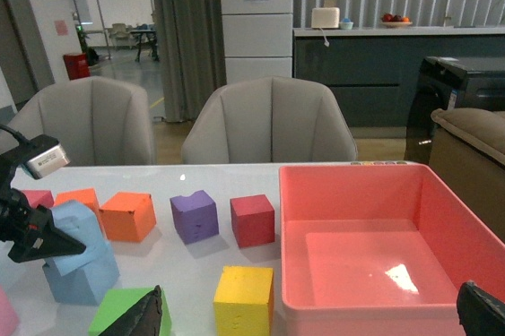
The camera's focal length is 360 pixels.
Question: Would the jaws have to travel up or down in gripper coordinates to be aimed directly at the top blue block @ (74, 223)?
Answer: Down

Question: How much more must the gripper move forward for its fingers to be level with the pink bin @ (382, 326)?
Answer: 0.153 m

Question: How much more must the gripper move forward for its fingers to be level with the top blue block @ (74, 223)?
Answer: 0.277 m

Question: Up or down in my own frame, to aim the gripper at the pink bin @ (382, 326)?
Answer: Down

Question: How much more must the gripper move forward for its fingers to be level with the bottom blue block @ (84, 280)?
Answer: 0.263 m

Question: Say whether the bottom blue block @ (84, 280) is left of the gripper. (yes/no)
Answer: Yes

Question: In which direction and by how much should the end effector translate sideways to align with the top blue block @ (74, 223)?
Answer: 0.233 m left

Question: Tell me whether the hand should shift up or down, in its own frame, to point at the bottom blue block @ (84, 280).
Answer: Down

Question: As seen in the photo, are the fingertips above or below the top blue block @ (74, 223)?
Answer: Below

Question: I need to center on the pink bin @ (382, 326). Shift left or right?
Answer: Right

